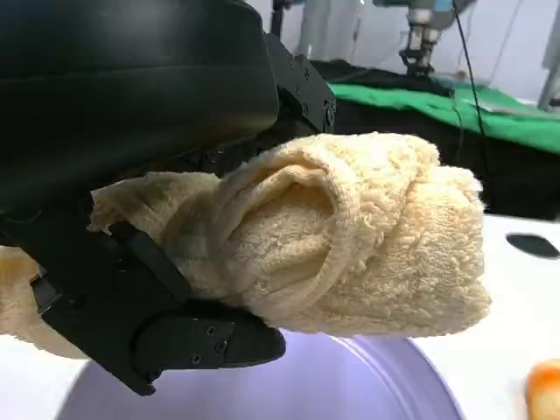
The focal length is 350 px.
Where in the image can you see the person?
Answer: can't see any person
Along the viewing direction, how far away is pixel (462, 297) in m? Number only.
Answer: 0.084
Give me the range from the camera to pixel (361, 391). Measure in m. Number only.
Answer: 0.204
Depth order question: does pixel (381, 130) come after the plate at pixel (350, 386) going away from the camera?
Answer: yes
